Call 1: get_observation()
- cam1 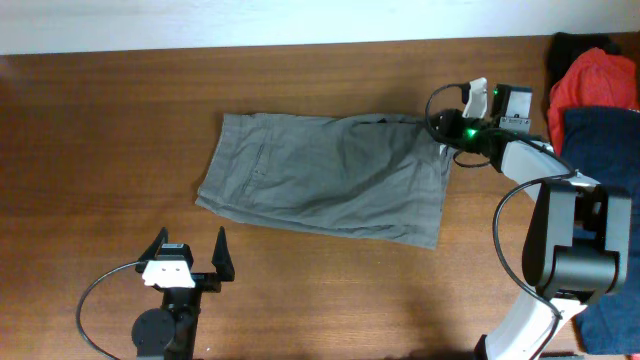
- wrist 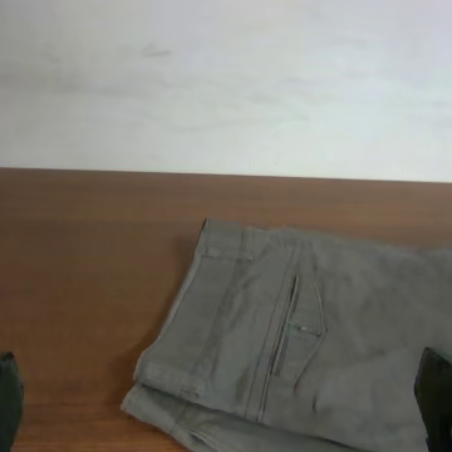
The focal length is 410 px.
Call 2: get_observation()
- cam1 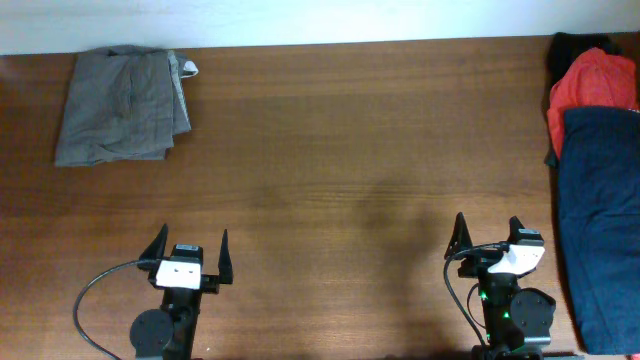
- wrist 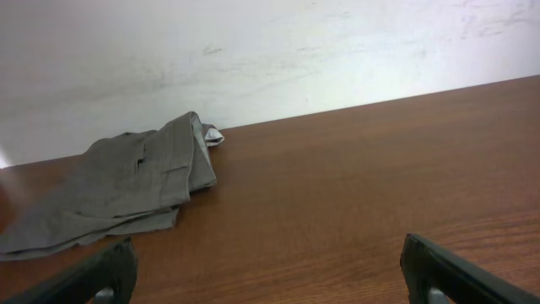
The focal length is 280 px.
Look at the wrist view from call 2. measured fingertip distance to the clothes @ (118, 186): 39 cm
